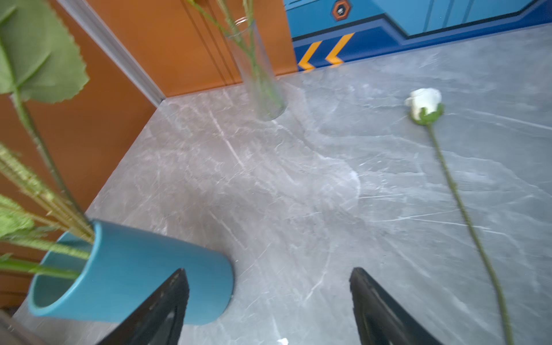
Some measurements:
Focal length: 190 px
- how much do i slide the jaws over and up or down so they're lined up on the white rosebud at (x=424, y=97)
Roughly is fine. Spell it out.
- right by twenty-seven centimetres / up by four centimetres
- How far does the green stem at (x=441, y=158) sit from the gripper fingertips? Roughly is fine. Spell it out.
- thirty-six centimetres
